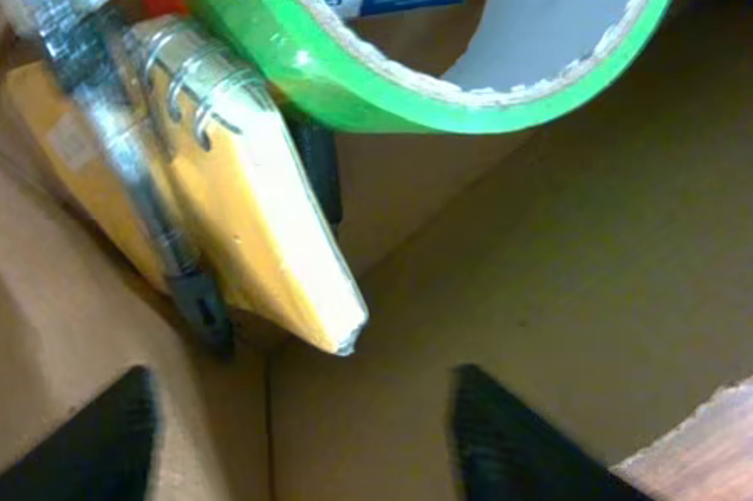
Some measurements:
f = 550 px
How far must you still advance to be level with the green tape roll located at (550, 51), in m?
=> Roughly 0.036 meters.
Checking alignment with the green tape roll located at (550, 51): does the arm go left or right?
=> Right.
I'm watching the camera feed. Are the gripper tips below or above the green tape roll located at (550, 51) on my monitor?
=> Below.
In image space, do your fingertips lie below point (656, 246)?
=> Yes.
